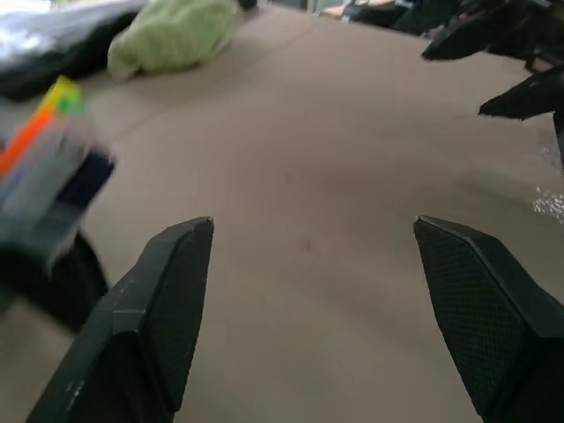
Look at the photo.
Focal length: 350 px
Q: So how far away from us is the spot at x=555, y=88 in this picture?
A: 19.5 centimeters.
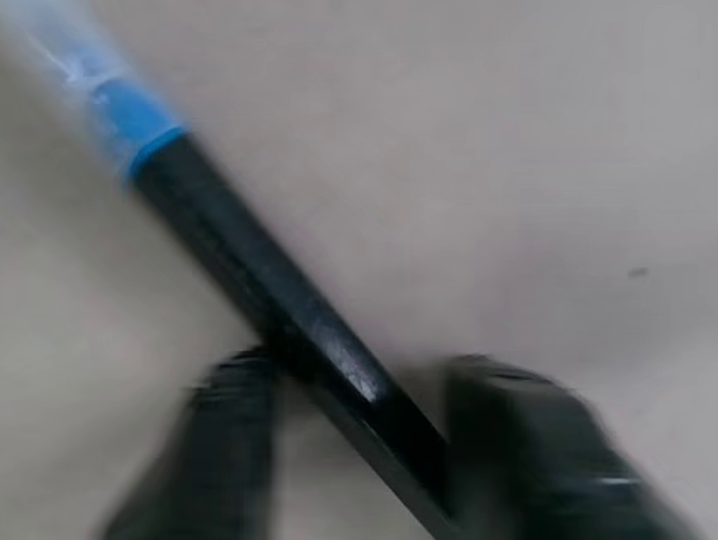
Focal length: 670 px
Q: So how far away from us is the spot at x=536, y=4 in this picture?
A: 10.4 centimeters.
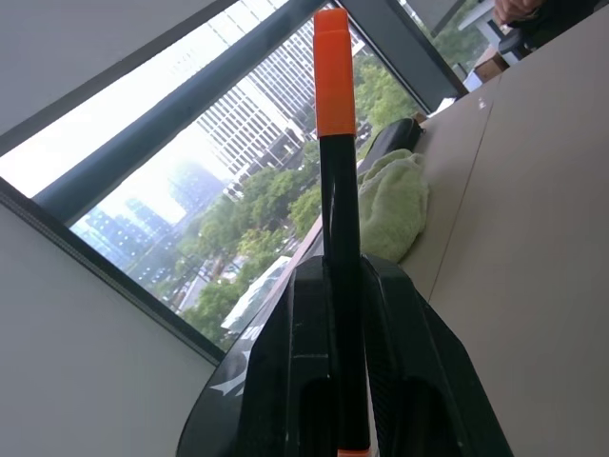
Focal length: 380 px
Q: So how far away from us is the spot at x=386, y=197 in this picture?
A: 45.3 centimeters.
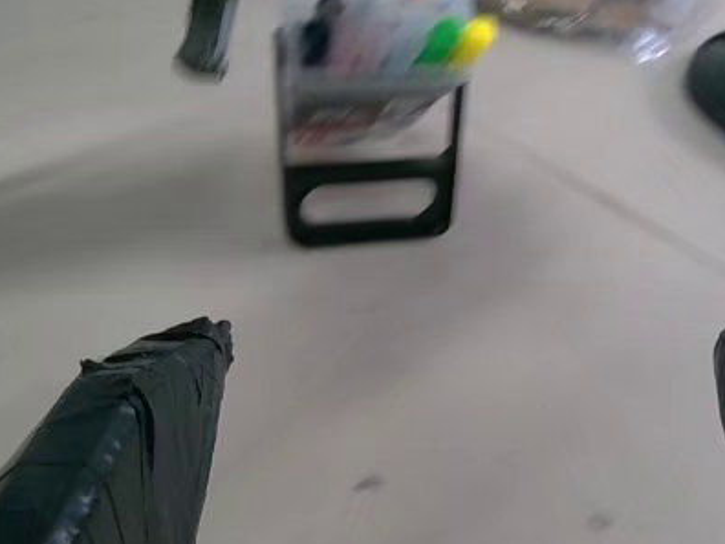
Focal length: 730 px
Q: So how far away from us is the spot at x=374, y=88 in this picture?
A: 26.1 centimeters.
